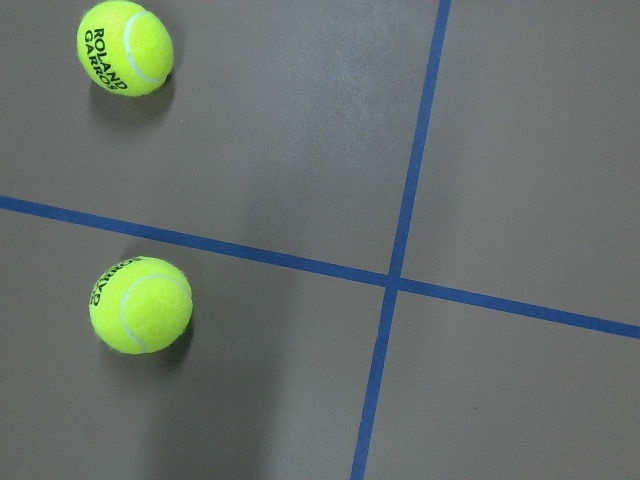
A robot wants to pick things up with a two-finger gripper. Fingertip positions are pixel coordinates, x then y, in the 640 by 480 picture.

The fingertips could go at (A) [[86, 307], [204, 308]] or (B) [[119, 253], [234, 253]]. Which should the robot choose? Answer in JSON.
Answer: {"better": "A", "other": "slips"}

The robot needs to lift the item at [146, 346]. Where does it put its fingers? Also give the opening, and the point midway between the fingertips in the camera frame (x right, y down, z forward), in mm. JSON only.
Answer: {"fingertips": [[145, 243], [146, 366]], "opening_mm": 87, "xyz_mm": [-125, 47, 330]}

